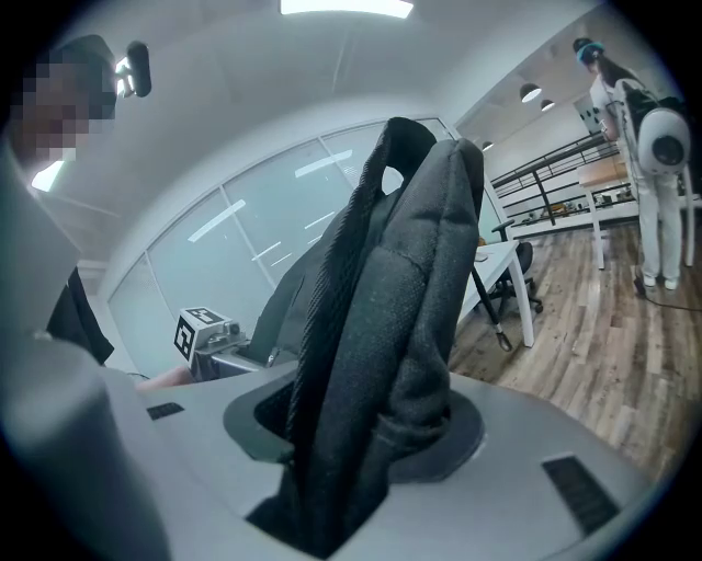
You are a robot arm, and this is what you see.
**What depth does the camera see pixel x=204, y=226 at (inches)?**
46.6 inches

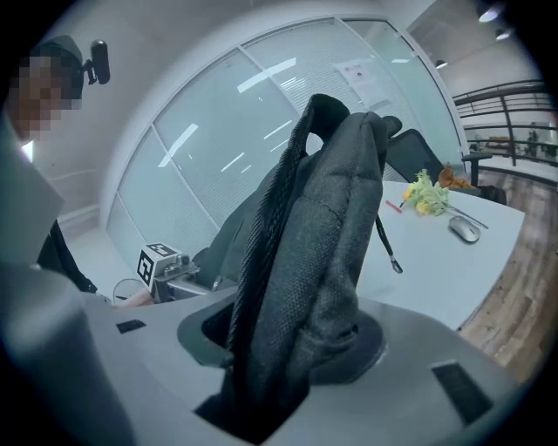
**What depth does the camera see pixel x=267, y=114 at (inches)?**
32.1 inches

